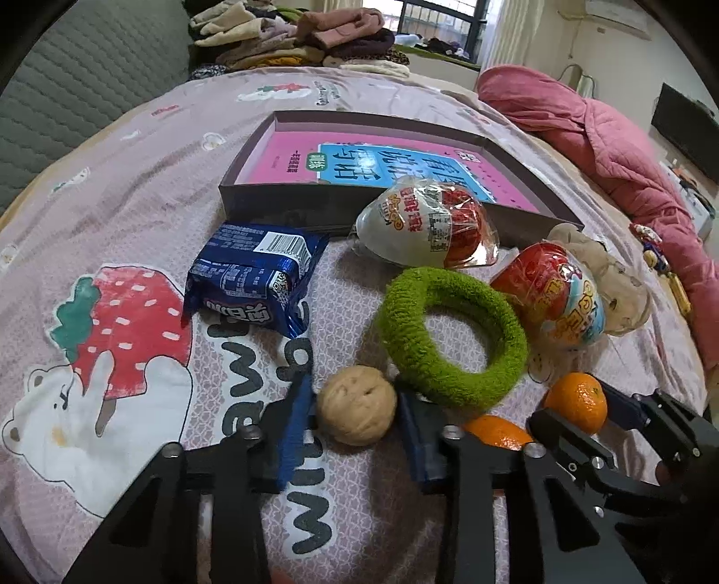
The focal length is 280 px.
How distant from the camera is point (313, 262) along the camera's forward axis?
14.8cm

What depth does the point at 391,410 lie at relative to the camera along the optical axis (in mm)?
101

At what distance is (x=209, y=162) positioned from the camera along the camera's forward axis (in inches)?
9.02

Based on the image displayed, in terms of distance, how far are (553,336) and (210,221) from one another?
229 mm

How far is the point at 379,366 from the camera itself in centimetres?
12.4

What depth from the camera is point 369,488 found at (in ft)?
0.302

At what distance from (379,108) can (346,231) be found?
0.394 meters

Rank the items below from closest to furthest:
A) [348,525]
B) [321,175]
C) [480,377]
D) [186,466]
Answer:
1. [186,466]
2. [348,525]
3. [480,377]
4. [321,175]

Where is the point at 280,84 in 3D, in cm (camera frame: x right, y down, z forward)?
(-17.5, -52.5, 47.8)

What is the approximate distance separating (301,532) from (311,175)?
242 mm

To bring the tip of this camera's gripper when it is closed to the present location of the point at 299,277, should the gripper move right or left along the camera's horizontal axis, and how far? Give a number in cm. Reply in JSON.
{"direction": "left", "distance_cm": 2.6}

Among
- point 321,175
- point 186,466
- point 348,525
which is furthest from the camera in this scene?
point 321,175

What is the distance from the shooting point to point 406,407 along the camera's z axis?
94 millimetres

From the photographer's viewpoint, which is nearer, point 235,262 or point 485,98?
point 235,262

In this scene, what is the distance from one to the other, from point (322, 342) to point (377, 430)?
4.9cm

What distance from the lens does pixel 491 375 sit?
107 mm

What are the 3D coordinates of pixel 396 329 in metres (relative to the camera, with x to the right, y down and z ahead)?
(0.016, 0.009, 0.109)

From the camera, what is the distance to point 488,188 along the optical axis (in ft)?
0.833

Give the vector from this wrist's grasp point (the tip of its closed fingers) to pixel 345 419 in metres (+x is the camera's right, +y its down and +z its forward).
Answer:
(-0.003, 0.006, -0.035)

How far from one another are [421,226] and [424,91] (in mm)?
743

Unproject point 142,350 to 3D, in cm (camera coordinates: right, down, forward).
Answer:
(-10.4, 2.1, 10.5)

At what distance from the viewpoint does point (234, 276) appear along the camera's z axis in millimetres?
112

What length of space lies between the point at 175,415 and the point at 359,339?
3.64 inches

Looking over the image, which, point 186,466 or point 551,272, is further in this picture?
point 551,272

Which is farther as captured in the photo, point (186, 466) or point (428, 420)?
point (428, 420)

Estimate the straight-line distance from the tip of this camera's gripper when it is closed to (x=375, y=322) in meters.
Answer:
0.030

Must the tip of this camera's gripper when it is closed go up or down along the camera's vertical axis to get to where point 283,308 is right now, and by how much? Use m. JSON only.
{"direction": "up", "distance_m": 0.035}
